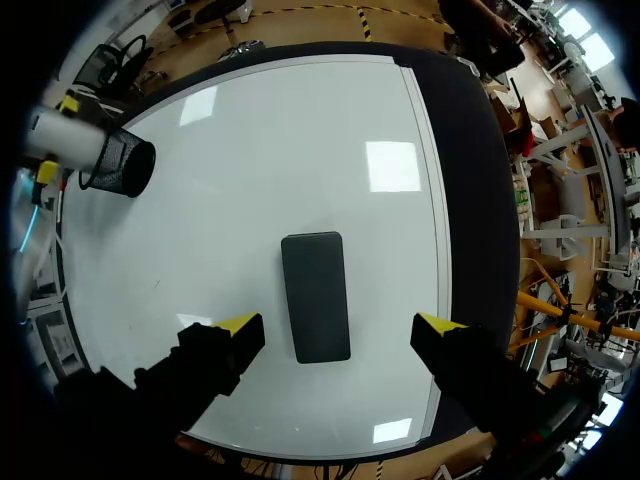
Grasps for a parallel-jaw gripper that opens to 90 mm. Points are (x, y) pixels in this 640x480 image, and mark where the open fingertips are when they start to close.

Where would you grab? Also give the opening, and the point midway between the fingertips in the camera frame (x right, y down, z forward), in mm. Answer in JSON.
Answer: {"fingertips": [[281, 297], [356, 292]], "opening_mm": 69, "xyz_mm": [-13, 50, 187]}

